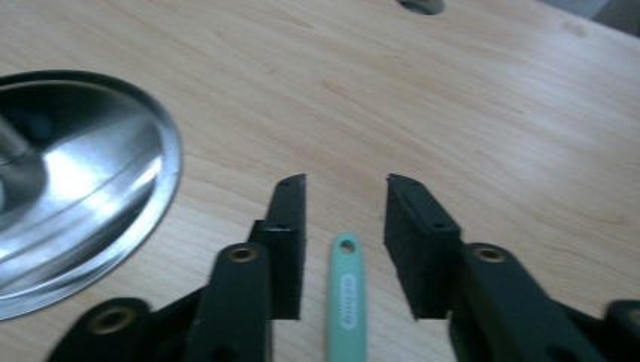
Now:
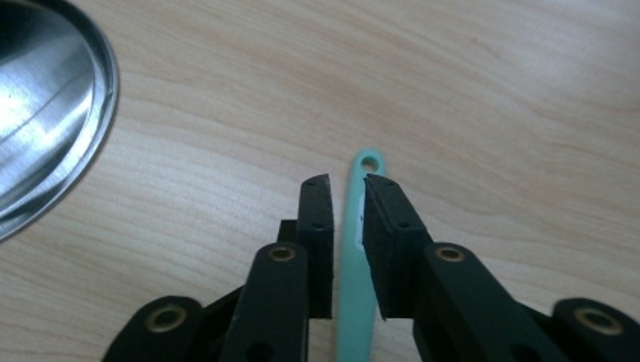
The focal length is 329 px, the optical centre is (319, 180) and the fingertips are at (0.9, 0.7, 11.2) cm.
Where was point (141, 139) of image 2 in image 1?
[196, 215]
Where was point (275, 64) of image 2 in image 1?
[315, 159]
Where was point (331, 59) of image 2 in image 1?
[362, 159]
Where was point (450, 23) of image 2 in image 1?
[460, 136]
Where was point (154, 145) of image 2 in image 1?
[207, 221]
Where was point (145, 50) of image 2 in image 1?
[207, 138]
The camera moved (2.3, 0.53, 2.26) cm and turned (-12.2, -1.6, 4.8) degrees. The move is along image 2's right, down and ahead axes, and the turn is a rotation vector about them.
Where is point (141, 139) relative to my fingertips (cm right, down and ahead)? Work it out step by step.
Same point in image 1: (196, 215)
Lens distortion: small
Without the rotation = (196, 215) rotated by (12.2, 1.6, -4.8) degrees = (207, 154)
Disparity in x = 207 - 141 = 66 px
Pixels from centre = 207 - 319 = -112 px
Depth = (focal length * move right - pixels from centre * move ahead) / disparity = (329 * 2.3 - (-112) * 2.26) / 66 = (756.7 - (-253.12)) / 66 = 1009.82 / 66 = 15.3 cm
Right of the camera = (x - centre x) * depth / focal length = (141 - 319) * 15.3 / 329 = -8.3 cm
Down from the camera = (y - centre y) * depth / focal length = (139 - 180) * 15.3 / 329 = -1.9 cm
From the fingertips = (right, down, depth) - fingertips = (-8.3, -1.9, 15.3) - (0.9, 0.7, 11.2) = (-9.2, -2.6, 4.1) cm
If I closed now, would that point be between the fingertips? no
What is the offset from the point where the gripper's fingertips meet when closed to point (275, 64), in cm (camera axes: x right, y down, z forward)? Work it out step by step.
Same point in image 1: (315, 159)
Lens distortion: small
Without the rotation = (315, 159) rotated by (12.2, 1.6, -4.8) degrees = (319, 87)
Disparity in x = 319 - 275 = 44 px
Pixels from centre = 319 - 319 = 0 px
Depth = (focal length * move right - pixels from centre * move ahead) / disparity = (329 * 2.3 - 0 * 2.26) / 44 = (756.7 - 0) / 44 = 756.7 / 44 = 17.2 cm
Right of the camera = (x - centre x) * depth / focal length = (275 - 319) * 17.2 / 329 = -2.3 cm
Down from the camera = (y - centre y) * depth / focal length = (64 - 180) * 17.2 / 329 = -6.1 cm
From the fingertips = (right, down, depth) - fingertips = (-2.3, -6.1, 17.2) - (0.9, 0.7, 11.2) = (-3.2, -6.8, 6.0) cm
If I closed now, would that point be between the fingertips? no
